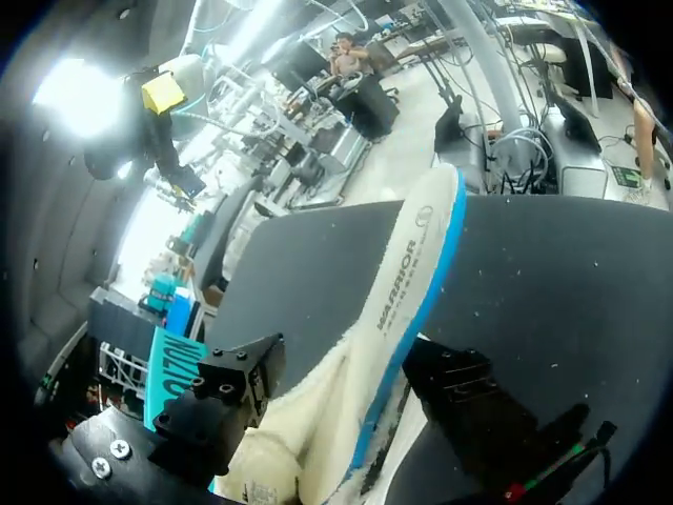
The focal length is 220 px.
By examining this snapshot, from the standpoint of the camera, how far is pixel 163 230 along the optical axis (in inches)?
142.59

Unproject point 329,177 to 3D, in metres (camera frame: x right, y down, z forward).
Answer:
(-0.126, -0.769, 1.979)

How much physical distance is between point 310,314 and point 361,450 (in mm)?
193

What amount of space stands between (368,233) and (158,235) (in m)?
5.234

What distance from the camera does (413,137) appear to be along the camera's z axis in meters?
1.567

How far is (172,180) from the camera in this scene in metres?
0.161

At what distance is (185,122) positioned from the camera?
0.883 ft

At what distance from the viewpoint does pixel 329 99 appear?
168.6 centimetres

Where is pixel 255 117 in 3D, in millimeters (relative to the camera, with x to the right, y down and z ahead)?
(-772, -1246, 1544)

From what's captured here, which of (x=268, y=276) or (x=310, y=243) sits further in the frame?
(x=268, y=276)

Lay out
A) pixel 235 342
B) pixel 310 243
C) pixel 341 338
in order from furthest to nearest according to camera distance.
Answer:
1. pixel 235 342
2. pixel 310 243
3. pixel 341 338

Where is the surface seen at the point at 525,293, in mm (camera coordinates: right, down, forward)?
(130, 24, 118)

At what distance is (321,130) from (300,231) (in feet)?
5.561

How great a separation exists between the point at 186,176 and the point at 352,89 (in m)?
2.004

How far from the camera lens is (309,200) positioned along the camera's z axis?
204.8 centimetres

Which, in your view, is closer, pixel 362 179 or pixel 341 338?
pixel 341 338

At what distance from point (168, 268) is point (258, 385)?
18.550 feet

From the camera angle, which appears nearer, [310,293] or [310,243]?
[310,293]

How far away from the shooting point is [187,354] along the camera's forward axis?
388 millimetres

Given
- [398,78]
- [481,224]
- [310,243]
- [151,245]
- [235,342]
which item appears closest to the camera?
[481,224]

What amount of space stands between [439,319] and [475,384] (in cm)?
10.3

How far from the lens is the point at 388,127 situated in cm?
183.3

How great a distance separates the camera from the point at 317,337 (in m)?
0.240
